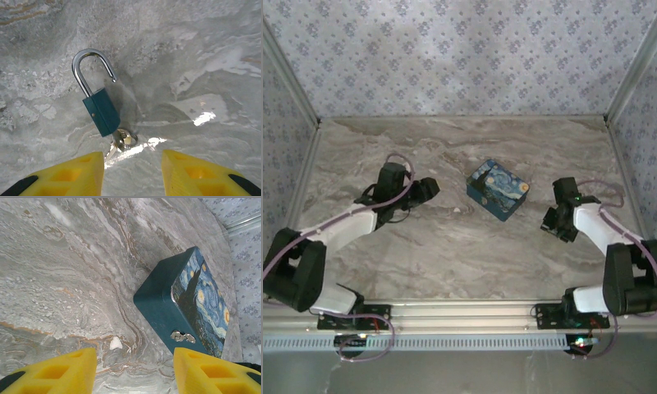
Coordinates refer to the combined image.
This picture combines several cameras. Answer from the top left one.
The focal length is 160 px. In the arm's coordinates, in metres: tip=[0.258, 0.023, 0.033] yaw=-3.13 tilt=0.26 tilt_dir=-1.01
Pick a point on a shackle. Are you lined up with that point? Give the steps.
Shackle: pixel (90, 69)
Where the gripper would land: (136, 140)
Gap right in the picture ≈ -0.029 m
Gap up in the picture ≈ 0.050 m
Picture right, in the arm's axes = (cos(yaw), sin(yaw)) = (cos(-3.13), sin(-3.13)) = (-1.000, -0.012)
Picture up, in the arm's axes = (-sin(yaw), cos(yaw)) = (0.012, -1.000)
Move = gap right * picture right + gap up * picture up = -0.029 * (-1.000, -0.012) + 0.050 * (0.012, -1.000) = (0.030, -0.050) m
Target = tip + move = (0.258, 0.023) + (0.030, -0.050) = (0.288, -0.027) m
Distance to move = sqrt(0.030^2 + (-0.050)^2) = 0.058 m
Lined up (within 0.02 m)? 0.058 >= 0.02, so no
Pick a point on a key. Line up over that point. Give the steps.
Key: pixel (122, 141)
Where the gripper would land: (136, 140)
Gap right in the picture ≈ -0.010 m
Gap up in the picture ≈ -0.001 m
Picture right, in the arm's axes = (cos(yaw), sin(yaw)) = (cos(-3.13), sin(-3.13)) = (-1.000, -0.012)
Picture up, in the arm's axes = (-sin(yaw), cos(yaw)) = (0.012, -1.000)
Move = gap right * picture right + gap up * picture up = -0.010 * (-1.000, -0.012) + (-0.001) * (0.012, -1.000) = (0.010, 0.001) m
Target = tip + move = (0.258, 0.023) + (0.010, 0.001) = (0.268, 0.024) m
Distance to move = sqrt(0.010^2 + 0.001^2) = 0.010 m
Lined up before the move (within 0.02 m)? 0.010 < 0.02, so yes
